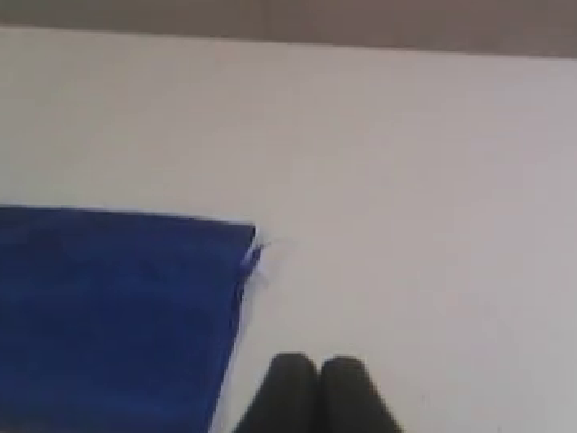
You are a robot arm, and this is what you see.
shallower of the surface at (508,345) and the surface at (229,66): The surface at (508,345)
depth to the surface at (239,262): 56.8 cm
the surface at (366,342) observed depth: 52.1 cm
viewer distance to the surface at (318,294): 55.4 cm
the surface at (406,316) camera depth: 53.4 cm
